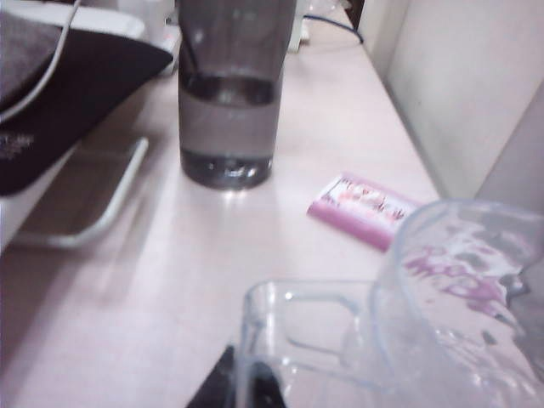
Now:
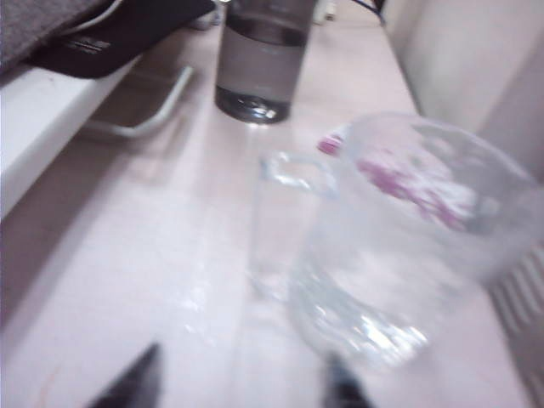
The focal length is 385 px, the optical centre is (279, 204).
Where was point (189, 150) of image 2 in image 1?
[153, 242]
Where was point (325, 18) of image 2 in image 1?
[300, 44]
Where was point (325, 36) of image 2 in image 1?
[301, 65]
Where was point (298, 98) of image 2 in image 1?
[279, 149]
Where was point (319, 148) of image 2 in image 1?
[311, 215]
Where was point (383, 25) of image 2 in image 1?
[362, 42]
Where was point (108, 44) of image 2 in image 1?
[31, 140]
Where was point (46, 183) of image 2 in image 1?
out of view
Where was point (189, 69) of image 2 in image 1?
[144, 142]
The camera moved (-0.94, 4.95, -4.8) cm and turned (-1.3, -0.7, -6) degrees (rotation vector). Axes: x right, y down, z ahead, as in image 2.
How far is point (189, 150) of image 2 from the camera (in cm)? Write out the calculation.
In image 1: (153, 242)
Lens distortion: small
With the camera's turn undone = (153, 242) rotated by (1.3, 0.7, 6) degrees = (156, 220)
Disparity in y = 220 − 150 = 70 px
Pixels from centre = 220 − 204 = 16 px
Depth = (focal length × move down − pixels from centre × move ahead) ÷ disparity = (385 × 4.95 − 16 × (-4.8)) ÷ 70 = (1905.75 − (-76.8)) ÷ 70 = 1982.55 ÷ 70 = 28.3 cm
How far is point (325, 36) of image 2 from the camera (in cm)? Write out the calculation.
In image 1: (301, 65)
Lens distortion: small
With the camera's turn undone = (301, 65) rotated by (1.3, 0.7, 6) degrees = (321, 58)
Disparity in y = 58 − 36 = 22 px
Pixels from centre = 58 − 204 = -146 px
Depth = (focal length × move down − pixels from centre × move ahead) ÷ disparity = (385 × 4.95 − (-146) × (-4.8)) ÷ 22 = (1905.75 − 700.8) ÷ 22 = 1204.95 ÷ 22 = 54.8 cm
